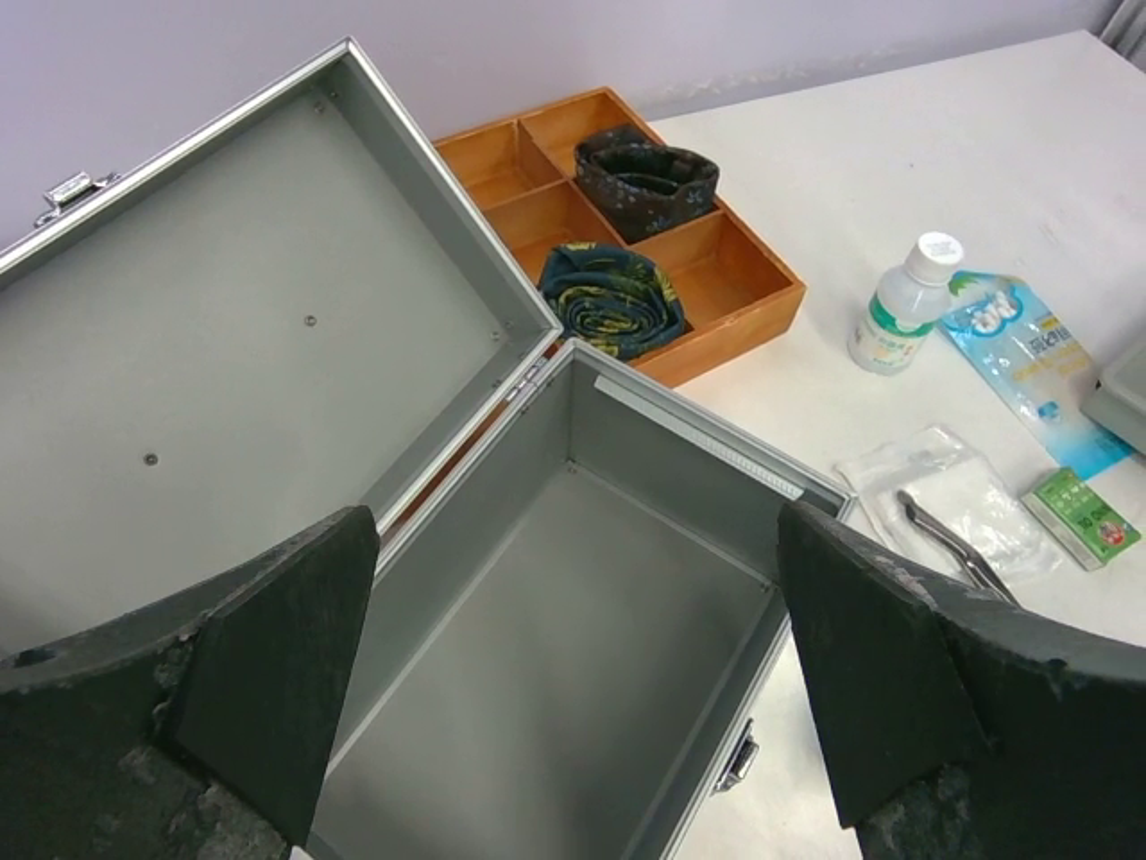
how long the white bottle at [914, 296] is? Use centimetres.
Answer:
Roughly 10.2 cm.
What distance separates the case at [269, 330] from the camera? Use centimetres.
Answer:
Somewhere near 29.5 cm.
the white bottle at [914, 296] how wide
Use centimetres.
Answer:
About 4.2 cm across.
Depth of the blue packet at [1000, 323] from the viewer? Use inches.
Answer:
Maybe 19.7 in.
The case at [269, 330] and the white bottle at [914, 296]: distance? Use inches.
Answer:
That's roughly 14.7 in.
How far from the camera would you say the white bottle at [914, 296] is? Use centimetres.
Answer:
Depth: 43.8 cm.
